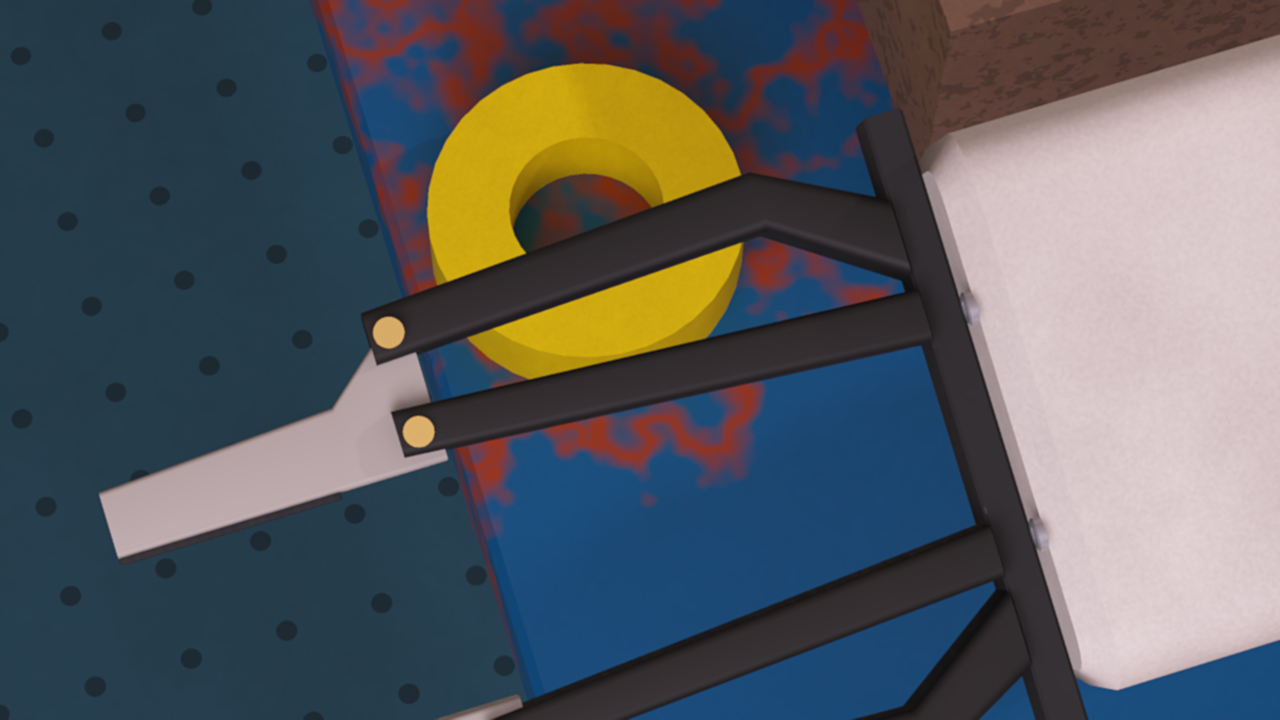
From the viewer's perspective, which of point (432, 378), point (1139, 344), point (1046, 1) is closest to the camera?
point (1139, 344)

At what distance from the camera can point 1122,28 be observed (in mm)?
835

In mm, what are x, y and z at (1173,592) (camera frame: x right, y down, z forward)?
(76, 33, 594)

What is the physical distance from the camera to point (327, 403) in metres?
1.85

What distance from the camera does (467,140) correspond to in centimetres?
86.2

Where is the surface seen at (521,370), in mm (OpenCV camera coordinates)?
(-25, 2, 861)

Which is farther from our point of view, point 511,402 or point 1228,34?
point 1228,34

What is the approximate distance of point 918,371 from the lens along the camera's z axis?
865 mm

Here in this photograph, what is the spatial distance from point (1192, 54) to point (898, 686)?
145 mm

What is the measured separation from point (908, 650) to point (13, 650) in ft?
3.35

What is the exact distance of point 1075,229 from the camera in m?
0.60

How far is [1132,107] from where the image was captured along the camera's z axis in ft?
1.97

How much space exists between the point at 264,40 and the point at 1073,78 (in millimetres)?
1096

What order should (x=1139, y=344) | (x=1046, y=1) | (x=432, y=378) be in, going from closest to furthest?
(x=1139, y=344)
(x=1046, y=1)
(x=432, y=378)

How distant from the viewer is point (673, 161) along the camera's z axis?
86.1 centimetres

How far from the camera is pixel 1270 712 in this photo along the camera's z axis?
2.756 feet

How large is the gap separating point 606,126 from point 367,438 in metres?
0.27

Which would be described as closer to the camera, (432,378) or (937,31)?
(937,31)

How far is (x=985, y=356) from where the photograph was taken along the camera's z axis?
0.60m

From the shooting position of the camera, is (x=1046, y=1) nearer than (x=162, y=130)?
Yes

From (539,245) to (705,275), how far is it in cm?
4.2

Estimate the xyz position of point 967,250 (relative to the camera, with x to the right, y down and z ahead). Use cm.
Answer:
(4.7, -1.6, 59.8)
